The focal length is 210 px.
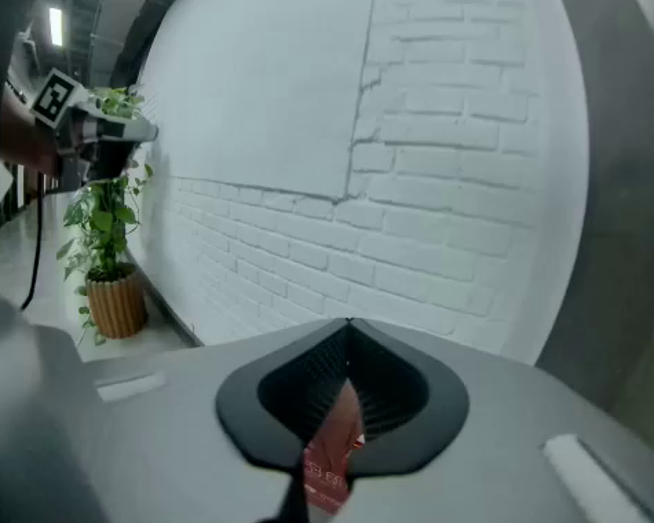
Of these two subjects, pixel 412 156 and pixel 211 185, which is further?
pixel 211 185

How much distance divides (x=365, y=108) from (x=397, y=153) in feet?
0.414

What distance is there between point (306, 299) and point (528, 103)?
2.124 ft

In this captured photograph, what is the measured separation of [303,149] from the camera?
451 mm

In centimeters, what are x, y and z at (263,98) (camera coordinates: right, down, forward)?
(-19.9, -46.0, 48.4)

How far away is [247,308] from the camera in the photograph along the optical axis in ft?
2.348

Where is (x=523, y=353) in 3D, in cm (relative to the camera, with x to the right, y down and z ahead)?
(37.4, 20.0, 29.6)

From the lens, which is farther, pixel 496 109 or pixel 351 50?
pixel 351 50

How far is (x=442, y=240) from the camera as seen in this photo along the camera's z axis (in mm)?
343

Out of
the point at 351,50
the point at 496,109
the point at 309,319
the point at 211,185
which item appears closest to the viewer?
the point at 496,109

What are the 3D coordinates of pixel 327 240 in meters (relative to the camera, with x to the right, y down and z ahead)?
(-0.001, -0.049, 0.477)

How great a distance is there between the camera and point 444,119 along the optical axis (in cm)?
28.3

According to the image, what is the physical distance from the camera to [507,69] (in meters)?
0.189

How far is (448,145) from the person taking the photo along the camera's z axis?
294 mm

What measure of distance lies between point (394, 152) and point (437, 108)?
0.392 feet

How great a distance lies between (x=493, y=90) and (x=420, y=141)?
0.173m

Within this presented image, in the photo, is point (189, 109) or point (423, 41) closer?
point (423, 41)

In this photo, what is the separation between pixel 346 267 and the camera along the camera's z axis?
1.531 ft

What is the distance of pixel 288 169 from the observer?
48.7 cm

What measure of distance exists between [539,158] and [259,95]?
0.710 metres

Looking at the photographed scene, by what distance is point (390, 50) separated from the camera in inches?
11.33

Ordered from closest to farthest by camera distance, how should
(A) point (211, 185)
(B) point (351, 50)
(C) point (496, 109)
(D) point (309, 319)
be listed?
(C) point (496, 109), (B) point (351, 50), (D) point (309, 319), (A) point (211, 185)

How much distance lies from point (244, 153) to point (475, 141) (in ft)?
1.994
